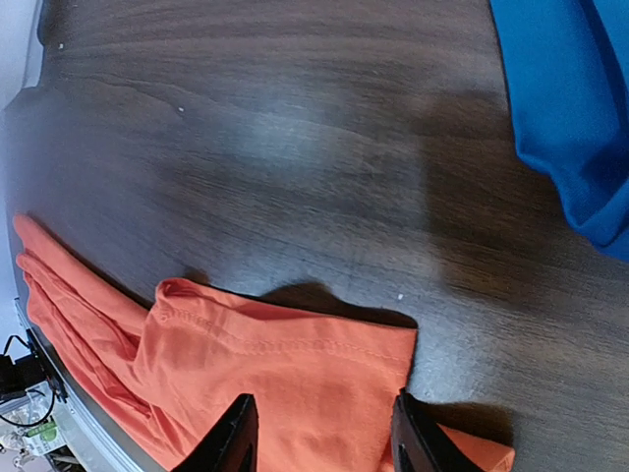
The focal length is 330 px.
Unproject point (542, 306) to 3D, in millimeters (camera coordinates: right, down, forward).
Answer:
(82, 27, 102)

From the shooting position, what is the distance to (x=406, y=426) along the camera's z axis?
0.077m

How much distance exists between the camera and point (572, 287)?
9.6 cm

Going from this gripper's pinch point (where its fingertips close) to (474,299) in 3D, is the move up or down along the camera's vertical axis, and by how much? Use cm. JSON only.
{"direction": "up", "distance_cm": 3.0}

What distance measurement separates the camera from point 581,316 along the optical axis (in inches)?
3.73

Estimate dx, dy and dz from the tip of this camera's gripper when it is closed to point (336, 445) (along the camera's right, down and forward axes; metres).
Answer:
(0.006, 0.041, 0.037)

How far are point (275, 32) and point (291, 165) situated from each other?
0.206ft

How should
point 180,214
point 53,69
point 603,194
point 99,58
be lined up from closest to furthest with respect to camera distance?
point 603,194 < point 180,214 < point 99,58 < point 53,69

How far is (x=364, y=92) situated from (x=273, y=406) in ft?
0.471

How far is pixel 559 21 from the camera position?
72mm

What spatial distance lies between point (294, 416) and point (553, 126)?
0.156m

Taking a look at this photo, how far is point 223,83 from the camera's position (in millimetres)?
149

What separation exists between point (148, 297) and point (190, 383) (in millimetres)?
80

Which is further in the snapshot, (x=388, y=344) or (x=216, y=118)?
(x=216, y=118)

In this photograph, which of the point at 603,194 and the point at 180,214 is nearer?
the point at 603,194

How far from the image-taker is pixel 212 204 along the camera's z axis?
0.165 m

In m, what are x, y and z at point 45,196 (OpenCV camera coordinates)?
(-0.322, -0.044, 0.298)

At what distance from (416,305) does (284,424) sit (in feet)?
0.280

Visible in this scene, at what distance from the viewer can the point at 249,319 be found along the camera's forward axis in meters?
0.144

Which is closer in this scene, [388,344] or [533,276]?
[533,276]

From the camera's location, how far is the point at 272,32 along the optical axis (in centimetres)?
13.1

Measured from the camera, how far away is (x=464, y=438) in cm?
11.6

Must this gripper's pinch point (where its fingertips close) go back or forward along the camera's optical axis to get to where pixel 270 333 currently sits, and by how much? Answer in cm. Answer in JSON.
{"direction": "forward", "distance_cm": 4.4}

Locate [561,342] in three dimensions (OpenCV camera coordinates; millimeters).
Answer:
(93, 42, 100)

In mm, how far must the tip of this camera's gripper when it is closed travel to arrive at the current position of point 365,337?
44

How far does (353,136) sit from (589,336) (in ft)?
0.401

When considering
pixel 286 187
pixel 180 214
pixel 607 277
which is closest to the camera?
pixel 607 277
